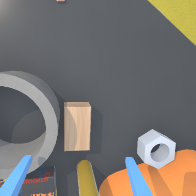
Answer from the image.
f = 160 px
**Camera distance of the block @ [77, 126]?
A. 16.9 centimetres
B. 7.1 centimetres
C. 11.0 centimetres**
A

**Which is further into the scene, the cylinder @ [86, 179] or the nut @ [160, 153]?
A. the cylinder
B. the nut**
B

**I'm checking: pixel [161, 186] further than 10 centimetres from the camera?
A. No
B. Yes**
B

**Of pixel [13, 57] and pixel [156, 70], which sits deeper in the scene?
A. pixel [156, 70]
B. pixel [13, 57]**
A

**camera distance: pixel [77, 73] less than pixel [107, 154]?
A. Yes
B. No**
A

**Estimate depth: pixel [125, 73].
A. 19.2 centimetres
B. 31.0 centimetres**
A

